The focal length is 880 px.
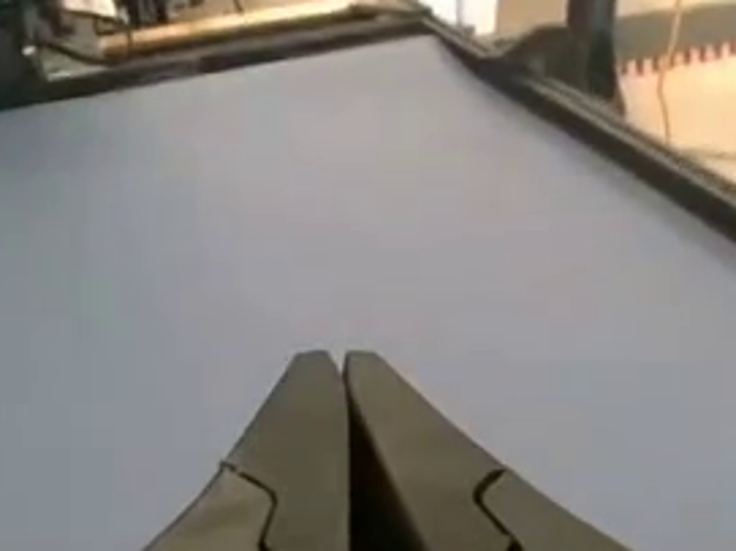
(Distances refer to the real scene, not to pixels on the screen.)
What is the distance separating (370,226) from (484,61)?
0.865 ft

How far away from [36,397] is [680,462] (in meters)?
0.267

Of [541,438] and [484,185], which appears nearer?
[541,438]

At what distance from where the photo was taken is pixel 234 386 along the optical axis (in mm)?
386

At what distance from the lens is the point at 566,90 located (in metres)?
0.636

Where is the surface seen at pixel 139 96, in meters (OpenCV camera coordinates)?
(-0.188, -0.147, 0.698)

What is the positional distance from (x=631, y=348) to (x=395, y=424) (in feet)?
1.131

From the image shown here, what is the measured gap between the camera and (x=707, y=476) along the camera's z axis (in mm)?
345

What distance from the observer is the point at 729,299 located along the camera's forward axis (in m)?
0.443

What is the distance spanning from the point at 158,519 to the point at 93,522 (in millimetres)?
25

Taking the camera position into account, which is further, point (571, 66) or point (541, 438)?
point (571, 66)

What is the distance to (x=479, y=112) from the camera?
0.648 metres

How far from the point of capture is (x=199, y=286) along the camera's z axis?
0.455 metres

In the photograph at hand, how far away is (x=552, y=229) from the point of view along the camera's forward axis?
0.504m

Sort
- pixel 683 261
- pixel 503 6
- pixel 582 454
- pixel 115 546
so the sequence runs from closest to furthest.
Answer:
pixel 115 546
pixel 582 454
pixel 683 261
pixel 503 6

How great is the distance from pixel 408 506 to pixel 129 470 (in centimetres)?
29.5

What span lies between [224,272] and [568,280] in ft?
0.585

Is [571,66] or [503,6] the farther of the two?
[503,6]

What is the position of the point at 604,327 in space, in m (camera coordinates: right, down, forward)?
(0.108, 0.024, 0.424)

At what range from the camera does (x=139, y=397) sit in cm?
37.8

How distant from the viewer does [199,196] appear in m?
0.543

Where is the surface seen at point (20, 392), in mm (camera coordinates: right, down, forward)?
(-158, 53, 381)

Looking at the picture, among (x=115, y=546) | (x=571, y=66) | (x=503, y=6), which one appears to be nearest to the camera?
(x=115, y=546)
